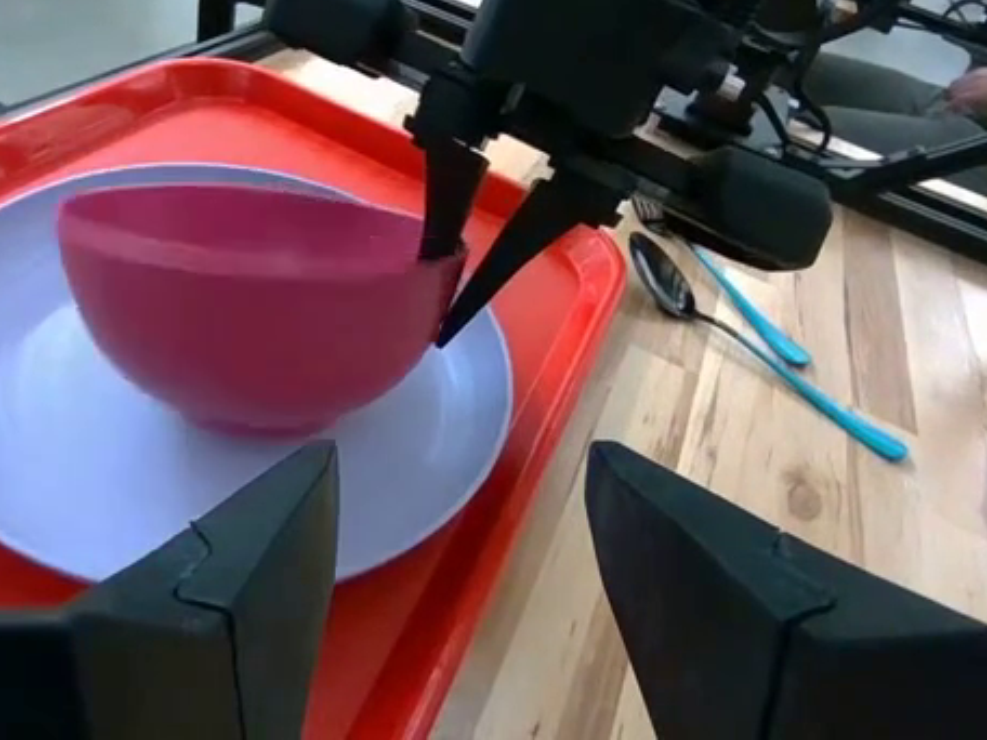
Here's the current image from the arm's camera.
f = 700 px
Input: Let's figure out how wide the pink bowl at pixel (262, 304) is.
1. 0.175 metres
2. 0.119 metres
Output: 2
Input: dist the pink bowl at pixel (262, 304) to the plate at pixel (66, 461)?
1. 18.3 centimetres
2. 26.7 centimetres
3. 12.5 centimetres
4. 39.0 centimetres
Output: 3
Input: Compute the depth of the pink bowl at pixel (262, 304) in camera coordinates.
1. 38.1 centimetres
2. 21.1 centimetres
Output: 2
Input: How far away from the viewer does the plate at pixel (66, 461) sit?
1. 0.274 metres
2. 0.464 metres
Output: 1
